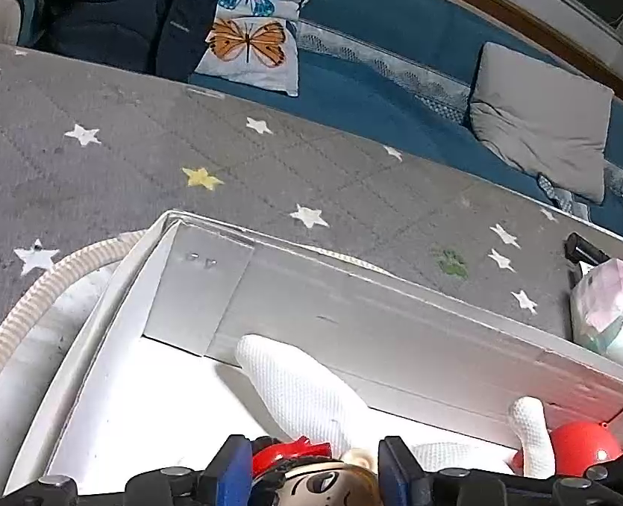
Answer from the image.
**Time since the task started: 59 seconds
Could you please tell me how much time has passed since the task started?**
59 seconds have passed since the task started.

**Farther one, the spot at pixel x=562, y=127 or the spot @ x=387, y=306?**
Seen from the camera, of the spot at pixel x=562, y=127 and the spot @ x=387, y=306 the further one is the spot at pixel x=562, y=127.

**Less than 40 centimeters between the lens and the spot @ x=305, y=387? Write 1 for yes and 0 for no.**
1

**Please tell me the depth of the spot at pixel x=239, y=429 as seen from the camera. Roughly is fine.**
The spot at pixel x=239, y=429 is at a depth of 21 centimeters.

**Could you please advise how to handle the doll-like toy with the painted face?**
Please grip it gently from both sides and lift it slowly, so that its painted face isn't scratched.

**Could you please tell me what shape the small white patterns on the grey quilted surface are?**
Five-pointed stars

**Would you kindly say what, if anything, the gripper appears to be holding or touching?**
The gripper's jaws are on either side of a doll-like toy head with a red bow, though it isn't clear whether they are touching it.

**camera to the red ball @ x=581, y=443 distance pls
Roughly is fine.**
The depth of the red ball @ x=581, y=443 is 22 centimeters.

